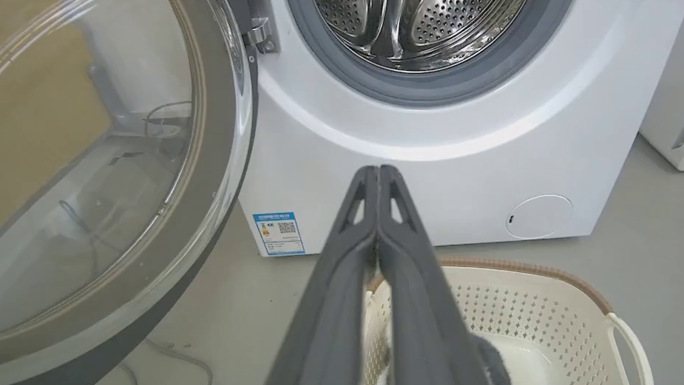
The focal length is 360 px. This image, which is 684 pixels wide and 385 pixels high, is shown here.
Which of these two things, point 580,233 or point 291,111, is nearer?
point 291,111

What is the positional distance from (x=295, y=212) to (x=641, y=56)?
0.54 meters

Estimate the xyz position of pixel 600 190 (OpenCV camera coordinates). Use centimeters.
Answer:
(42.1, 0.0, 54.4)

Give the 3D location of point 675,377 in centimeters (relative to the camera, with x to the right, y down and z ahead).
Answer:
(46.5, 26.5, 46.1)

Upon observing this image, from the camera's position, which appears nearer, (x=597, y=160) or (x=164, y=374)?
(x=597, y=160)

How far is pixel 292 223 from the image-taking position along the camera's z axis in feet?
2.07

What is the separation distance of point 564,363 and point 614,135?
329 mm

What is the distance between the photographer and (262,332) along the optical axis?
62.3 centimetres

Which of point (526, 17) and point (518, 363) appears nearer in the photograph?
point (526, 17)

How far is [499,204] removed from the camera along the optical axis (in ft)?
1.89

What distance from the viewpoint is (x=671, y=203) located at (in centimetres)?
67.3

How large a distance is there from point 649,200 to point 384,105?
642mm

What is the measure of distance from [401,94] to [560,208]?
1.137 ft

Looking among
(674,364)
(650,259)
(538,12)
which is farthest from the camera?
(650,259)

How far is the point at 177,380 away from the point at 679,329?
2.519 ft

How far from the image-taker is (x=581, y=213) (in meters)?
0.58

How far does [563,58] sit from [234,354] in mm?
646

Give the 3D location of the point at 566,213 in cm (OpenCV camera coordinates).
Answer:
(38.3, 3.8, 58.3)

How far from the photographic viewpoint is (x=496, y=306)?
20.10 inches

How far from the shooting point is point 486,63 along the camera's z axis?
1.466 ft

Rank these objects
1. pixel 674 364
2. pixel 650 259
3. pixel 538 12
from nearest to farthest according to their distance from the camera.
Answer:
1. pixel 538 12
2. pixel 674 364
3. pixel 650 259

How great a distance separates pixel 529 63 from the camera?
43.2 centimetres

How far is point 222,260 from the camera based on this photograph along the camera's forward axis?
74.7 centimetres
